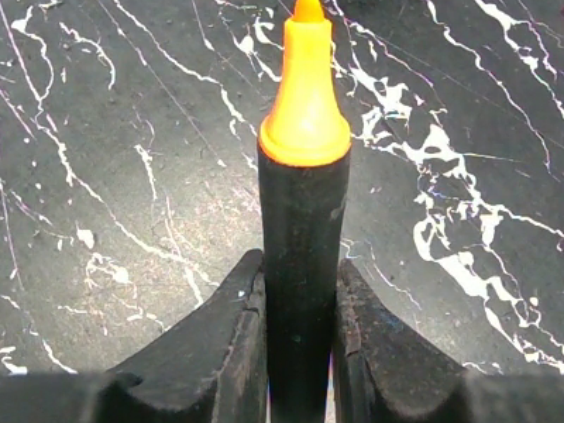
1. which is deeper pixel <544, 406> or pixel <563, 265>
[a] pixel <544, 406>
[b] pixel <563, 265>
b
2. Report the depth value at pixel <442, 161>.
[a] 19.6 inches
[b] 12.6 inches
b
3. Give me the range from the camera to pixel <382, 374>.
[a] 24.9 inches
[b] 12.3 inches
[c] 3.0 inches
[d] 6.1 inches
c
